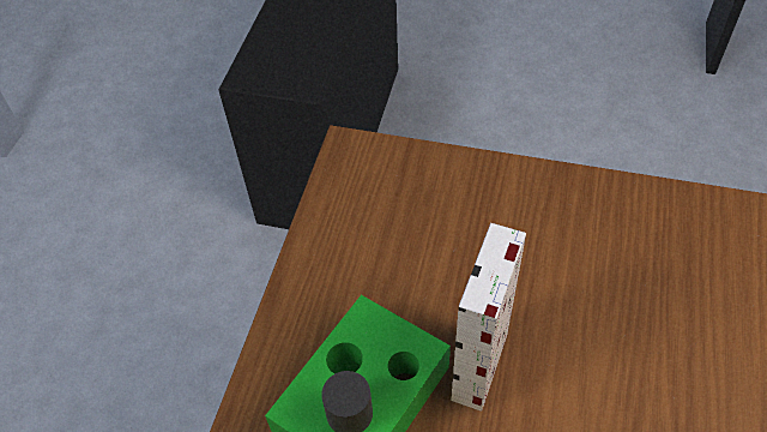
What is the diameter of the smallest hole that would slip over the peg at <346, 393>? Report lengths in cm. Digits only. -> 5.4
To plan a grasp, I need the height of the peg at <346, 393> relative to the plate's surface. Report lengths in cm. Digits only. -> 5.6
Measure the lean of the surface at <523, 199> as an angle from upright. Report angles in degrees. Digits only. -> 90
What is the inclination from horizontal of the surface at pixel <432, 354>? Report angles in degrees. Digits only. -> 0
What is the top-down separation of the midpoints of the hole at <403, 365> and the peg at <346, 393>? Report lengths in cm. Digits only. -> 8.7
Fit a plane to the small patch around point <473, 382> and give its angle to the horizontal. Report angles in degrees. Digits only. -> 90
